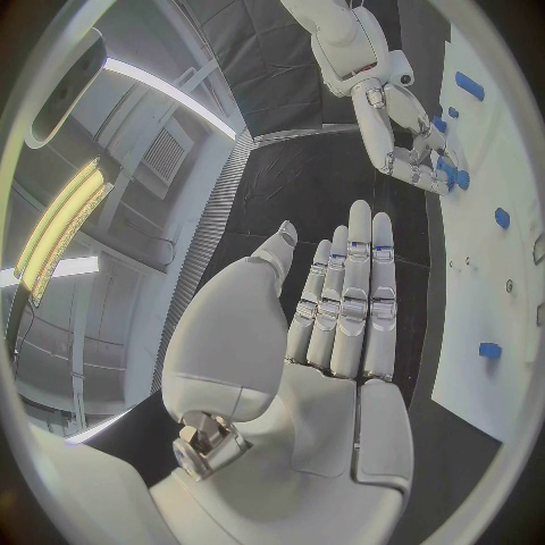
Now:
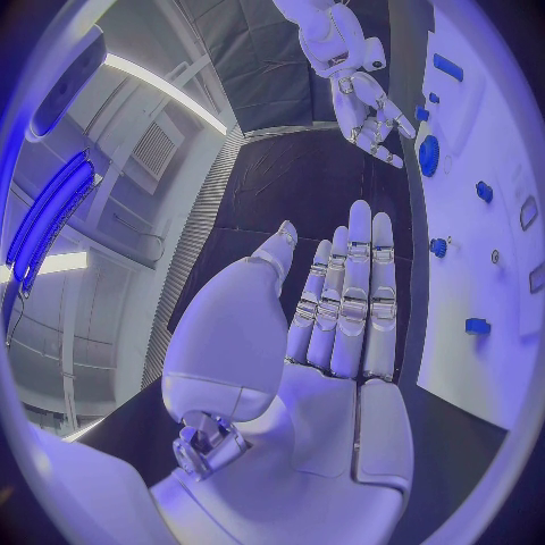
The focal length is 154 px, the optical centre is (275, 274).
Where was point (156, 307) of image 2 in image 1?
[167, 310]
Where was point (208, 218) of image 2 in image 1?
[219, 223]
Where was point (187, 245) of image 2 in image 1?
[199, 250]
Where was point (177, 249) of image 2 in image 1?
[188, 253]
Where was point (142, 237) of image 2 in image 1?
[153, 241]
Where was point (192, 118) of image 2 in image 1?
[201, 123]
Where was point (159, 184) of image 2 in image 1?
[169, 189]
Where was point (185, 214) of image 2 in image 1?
[196, 218]
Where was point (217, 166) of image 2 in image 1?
[227, 171]
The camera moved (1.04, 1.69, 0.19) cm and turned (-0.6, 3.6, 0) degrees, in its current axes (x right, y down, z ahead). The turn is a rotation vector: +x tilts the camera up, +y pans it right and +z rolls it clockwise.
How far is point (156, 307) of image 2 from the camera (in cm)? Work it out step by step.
Match in image 1: (167, 310)
Lens distortion: too large to triangulate
Estimated depth ≈ 122.0 cm
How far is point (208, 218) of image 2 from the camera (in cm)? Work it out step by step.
Match in image 1: (219, 223)
Lens distortion: too large to triangulate
Estimated depth ≈ 118.6 cm
